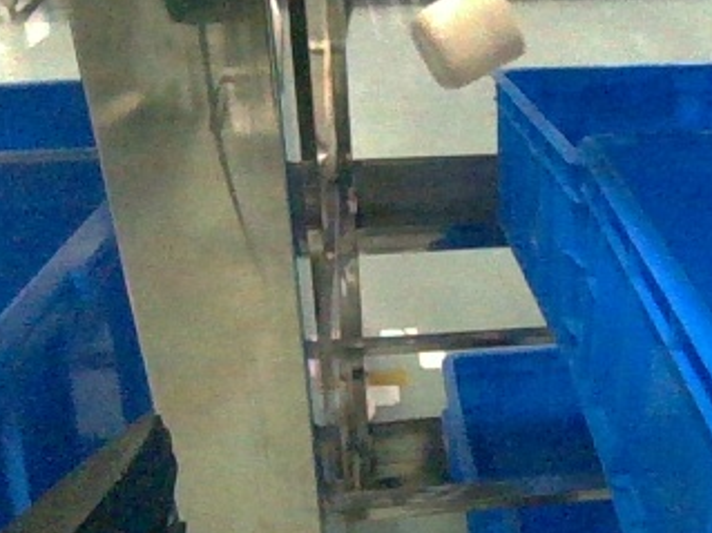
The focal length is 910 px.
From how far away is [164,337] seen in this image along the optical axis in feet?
0.693

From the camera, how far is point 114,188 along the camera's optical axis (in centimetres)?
19.3

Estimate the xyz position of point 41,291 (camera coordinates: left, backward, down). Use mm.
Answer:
(137, -420, 10)

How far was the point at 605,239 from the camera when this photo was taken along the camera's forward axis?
0.503 meters

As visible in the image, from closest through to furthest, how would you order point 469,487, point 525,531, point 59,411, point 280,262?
1. point 280,262
2. point 59,411
3. point 469,487
4. point 525,531

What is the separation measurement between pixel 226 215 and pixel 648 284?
29.1cm

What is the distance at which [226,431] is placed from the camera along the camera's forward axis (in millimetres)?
226

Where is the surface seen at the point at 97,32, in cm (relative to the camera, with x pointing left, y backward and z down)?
(4.8, -17.6, -4.5)

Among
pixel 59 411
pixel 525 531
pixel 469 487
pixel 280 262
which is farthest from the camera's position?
pixel 525 531

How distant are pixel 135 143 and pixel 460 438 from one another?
0.928 meters

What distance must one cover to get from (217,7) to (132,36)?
0.017 m

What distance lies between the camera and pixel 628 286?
1.552 feet

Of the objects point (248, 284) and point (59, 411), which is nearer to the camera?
point (248, 284)

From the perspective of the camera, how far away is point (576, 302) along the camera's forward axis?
2.031 ft

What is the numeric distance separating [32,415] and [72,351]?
0.169 ft

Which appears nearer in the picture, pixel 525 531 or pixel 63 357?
pixel 63 357

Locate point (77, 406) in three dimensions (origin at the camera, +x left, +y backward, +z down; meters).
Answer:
(0.130, -0.450, 0.066)

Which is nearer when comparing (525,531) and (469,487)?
(469,487)

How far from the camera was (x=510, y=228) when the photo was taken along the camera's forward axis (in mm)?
928

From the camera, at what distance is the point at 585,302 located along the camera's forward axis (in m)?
0.585

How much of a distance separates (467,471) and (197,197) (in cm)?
87.6

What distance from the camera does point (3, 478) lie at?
38.0 centimetres
